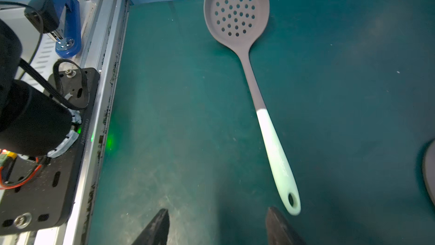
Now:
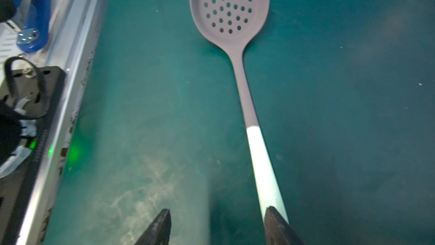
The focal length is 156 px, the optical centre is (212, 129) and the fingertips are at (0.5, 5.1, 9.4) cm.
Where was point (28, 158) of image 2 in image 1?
[77, 141]
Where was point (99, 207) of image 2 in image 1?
[138, 177]
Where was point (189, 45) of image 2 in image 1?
[202, 47]
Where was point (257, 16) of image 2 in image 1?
[259, 21]
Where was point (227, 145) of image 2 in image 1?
[241, 126]
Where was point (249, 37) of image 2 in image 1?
[253, 38]
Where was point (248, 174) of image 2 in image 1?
[259, 147]
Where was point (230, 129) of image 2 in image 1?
[241, 113]
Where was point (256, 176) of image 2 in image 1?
[266, 147]
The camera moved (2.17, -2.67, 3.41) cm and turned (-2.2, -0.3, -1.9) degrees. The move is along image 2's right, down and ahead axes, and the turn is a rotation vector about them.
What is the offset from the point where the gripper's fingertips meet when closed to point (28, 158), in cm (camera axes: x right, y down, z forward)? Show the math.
Same point in image 1: (77, 141)
Lens distortion: small
With the camera's turn undone = (77, 141) rotated by (2.2, 0.3, 1.9) degrees = (78, 131)
Disparity in x = 78 − 28 = 50 px
Pixels from centre = 78 − 212 = -134 px
Depth = (focal length × move right − pixels from centre × move ahead) / disparity = (156 × 2.17 − (-134) × 3.41) / 50 = (338.52 − (-456.94)) / 50 = 795.46 / 50 = 15.9 cm
Right of the camera = (x − centre x) × depth / focal length = (28 − 212) × 15.9 / 156 = -18.8 cm
Down from the camera = (y − centre y) × depth / focal length = (158 − 129) × 15.9 / 156 = 3.0 cm
Offset = (right, down, depth) − fingertips = (-18.8, 3.0, 15.9) − (0.5, 5.1, 9.4) = (-19.3, -2.1, 6.5) cm
Between the fingers? no
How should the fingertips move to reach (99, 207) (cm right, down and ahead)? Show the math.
Same point in image 1: (138, 177)
Lens distortion: small
With the camera's turn undone = (138, 177) rotated by (2.2, 0.3, 1.9) degrees = (138, 168)
Disparity in x = 138 − 99 = 39 px
Pixels from centre = 138 − 212 = -74 px
Depth = (focal length × move right − pixels from centre × move ahead) / disparity = (156 × 2.17 − (-74) × 3.41) / 39 = (338.52 − (-252.34)) / 39 = 590.86 / 39 = 15.2 cm
Right of the camera ≈ -11.0 cm
Down from the camera ≈ 7.2 cm
Offset = (right, down, depth) − fingertips = (-11.0, 7.2, 15.2) − (0.5, 5.1, 9.4) = (-11.5, 2.1, 5.8) cm
Between the fingers? no
